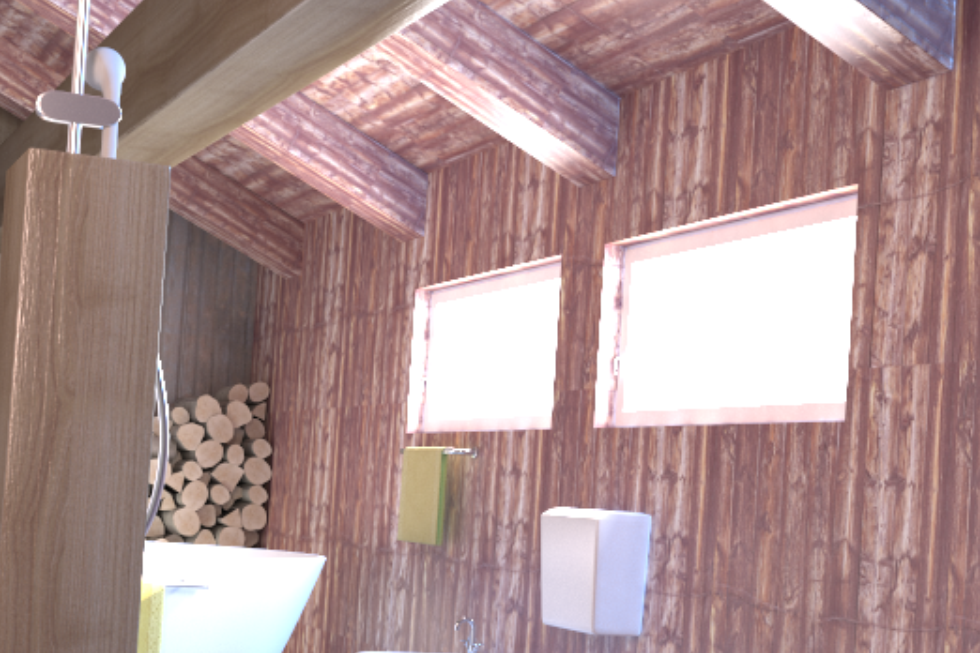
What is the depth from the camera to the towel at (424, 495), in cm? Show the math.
Edges: (424, 446), (419, 543)
Physical size across the line of sight ≈ 36.6 cm
Size in pixels = √((424 - 419)² + (543 - 446)²) = 97 px
Focal length ≈ 1660 px
Depth = focal length · physical size / size in pixels = 1660 · 36.6 / 97 = 626.4 cm
